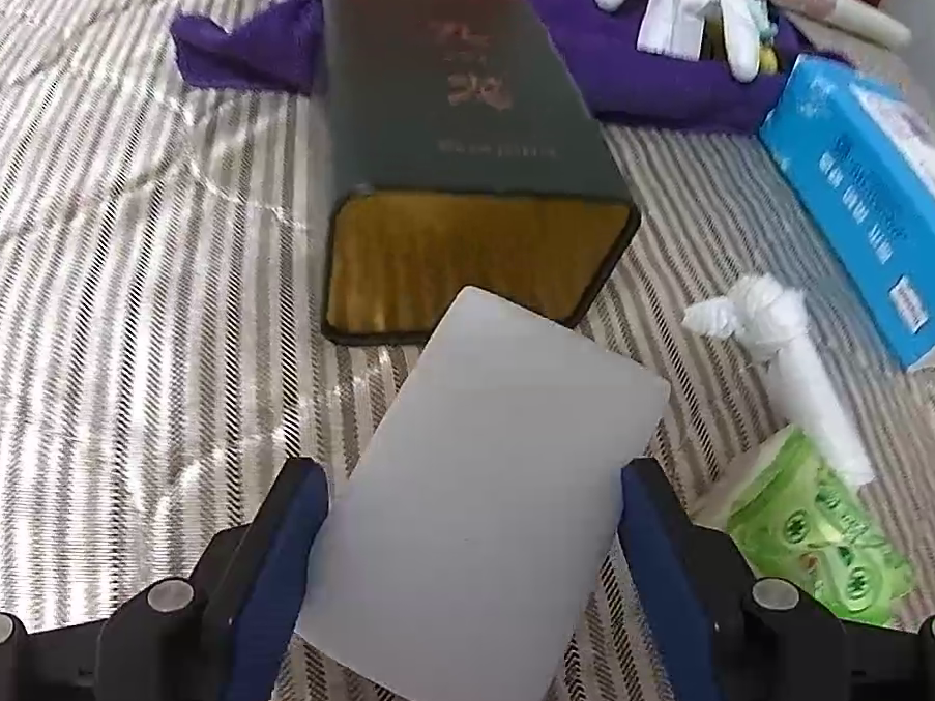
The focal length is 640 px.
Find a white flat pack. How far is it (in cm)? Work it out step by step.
Position in the image: (493, 502)
Opposite edges: (360, 456), (600, 566)
Span in the image = √((600 - 360)² + (566 - 456)²) = 264 px
Real span ≈ 5.0 cm
Distance from the camera = focal length · real span / span in the image = 640 · 5.0 / 264 = 12.1 cm
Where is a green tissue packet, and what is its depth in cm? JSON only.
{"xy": [814, 528], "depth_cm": 15.8}
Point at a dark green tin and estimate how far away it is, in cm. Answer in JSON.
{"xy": [462, 150], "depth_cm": 15.0}
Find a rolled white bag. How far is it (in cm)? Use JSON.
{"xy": [783, 357], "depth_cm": 19.8}
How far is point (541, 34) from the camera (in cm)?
20.0
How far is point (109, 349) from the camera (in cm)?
16.4
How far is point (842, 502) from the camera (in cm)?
16.4
